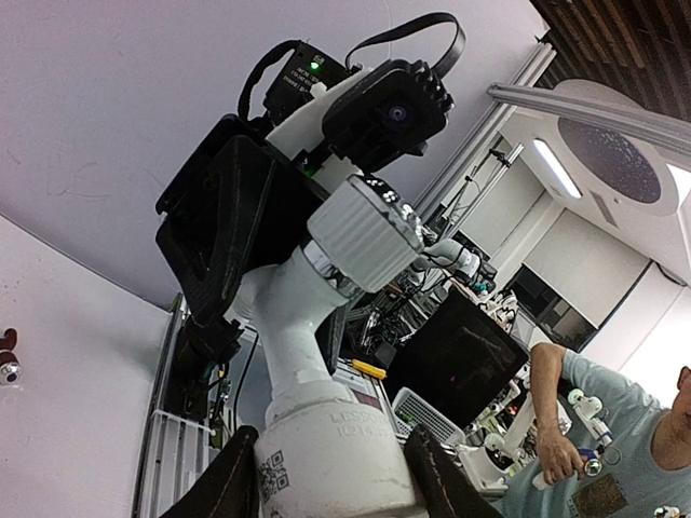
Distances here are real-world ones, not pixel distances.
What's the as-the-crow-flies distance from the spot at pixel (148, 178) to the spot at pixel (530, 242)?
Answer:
5332 millimetres
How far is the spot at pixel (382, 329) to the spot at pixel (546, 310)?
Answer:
3108 millimetres
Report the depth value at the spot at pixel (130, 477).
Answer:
364 millimetres
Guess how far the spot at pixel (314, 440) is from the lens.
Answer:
73 millimetres
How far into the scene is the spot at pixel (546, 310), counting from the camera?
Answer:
4527 millimetres
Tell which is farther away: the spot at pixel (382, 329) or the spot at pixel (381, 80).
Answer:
The spot at pixel (382, 329)
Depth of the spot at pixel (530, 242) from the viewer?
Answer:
4873 millimetres
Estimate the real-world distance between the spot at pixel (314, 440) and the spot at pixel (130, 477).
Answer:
466 millimetres
